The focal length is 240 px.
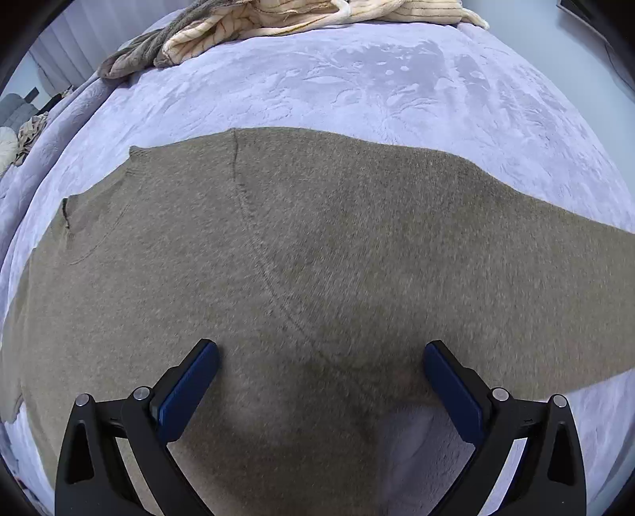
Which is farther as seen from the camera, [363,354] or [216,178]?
[216,178]

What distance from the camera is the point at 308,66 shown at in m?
0.174

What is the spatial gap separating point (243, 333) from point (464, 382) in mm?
101

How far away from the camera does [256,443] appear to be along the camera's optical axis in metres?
0.094

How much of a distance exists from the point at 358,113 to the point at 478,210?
110 millimetres

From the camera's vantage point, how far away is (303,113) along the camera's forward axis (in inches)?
6.25

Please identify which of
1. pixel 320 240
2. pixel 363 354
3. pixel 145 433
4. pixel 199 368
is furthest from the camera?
pixel 320 240

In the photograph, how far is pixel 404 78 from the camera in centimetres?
16.9

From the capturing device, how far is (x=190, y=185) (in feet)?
0.461

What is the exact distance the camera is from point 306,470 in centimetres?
8.8

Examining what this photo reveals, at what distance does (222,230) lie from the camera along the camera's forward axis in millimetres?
129

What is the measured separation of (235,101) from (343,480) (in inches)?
10.72

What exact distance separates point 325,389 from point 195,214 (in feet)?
0.398

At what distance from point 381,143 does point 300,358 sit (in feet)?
0.460

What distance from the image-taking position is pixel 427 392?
0.100m

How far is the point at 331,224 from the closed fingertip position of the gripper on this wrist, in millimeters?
60

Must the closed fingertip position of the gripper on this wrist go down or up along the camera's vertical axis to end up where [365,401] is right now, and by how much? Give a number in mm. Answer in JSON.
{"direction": "down", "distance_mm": 25}

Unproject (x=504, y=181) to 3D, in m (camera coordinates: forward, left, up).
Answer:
(0.132, -0.134, 0.065)

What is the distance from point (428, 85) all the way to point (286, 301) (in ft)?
0.751

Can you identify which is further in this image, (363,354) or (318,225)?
(318,225)

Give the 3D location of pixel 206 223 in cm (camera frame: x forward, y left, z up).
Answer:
(13.1, 6.6, 2.8)

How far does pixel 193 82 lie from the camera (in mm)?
179

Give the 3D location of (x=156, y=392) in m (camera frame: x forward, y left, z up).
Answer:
(0.063, 0.056, -0.042)

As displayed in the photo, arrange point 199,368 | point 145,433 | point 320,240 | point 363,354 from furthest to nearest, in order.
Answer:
1. point 320,240
2. point 363,354
3. point 199,368
4. point 145,433

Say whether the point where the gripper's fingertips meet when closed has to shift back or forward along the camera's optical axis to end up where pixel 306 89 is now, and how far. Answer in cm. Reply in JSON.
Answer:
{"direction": "forward", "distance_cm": 3.6}

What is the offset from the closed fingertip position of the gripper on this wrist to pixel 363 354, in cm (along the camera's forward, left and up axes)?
(-2.2, -2.1, -0.4)

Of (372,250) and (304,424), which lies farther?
(372,250)
